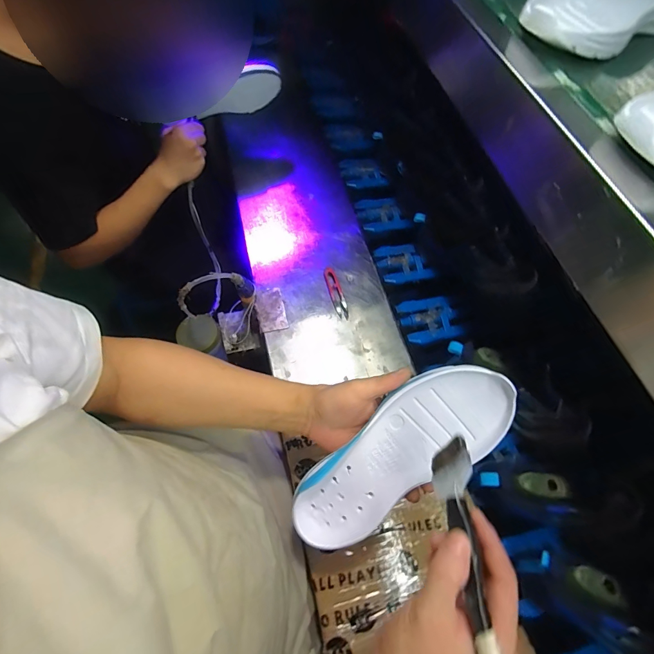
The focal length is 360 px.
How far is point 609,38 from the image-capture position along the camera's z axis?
357 millimetres

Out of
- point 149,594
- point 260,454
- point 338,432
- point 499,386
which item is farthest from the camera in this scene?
point 260,454

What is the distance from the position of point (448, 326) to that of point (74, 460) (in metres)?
0.62

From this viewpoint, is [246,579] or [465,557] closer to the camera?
[465,557]

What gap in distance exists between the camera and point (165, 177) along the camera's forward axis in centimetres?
61.1

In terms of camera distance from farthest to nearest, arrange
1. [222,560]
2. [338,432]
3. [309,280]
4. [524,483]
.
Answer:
[309,280] → [524,483] → [338,432] → [222,560]

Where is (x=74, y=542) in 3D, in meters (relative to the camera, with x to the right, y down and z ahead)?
(-0.130, 0.111, 0.186)

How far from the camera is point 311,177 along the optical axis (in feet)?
2.66

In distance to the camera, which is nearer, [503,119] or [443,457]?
[443,457]

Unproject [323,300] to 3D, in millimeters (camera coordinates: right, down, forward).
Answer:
(-6, -47, 654)

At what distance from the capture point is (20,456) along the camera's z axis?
18.7cm

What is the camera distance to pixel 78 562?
183mm

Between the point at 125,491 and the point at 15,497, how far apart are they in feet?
0.22

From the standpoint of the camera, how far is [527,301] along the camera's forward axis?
2.320 ft

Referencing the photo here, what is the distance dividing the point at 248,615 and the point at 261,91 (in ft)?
2.61

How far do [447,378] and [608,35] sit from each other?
1.228 feet

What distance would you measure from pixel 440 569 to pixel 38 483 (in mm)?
256

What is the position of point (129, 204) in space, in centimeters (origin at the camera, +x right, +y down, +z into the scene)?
(-33.9, -21.0, 61.7)

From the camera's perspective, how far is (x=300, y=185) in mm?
795

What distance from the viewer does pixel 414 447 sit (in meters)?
0.38

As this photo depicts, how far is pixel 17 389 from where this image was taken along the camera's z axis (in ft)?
0.70

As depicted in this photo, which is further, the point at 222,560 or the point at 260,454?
the point at 260,454

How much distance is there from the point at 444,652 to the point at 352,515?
0.554 ft
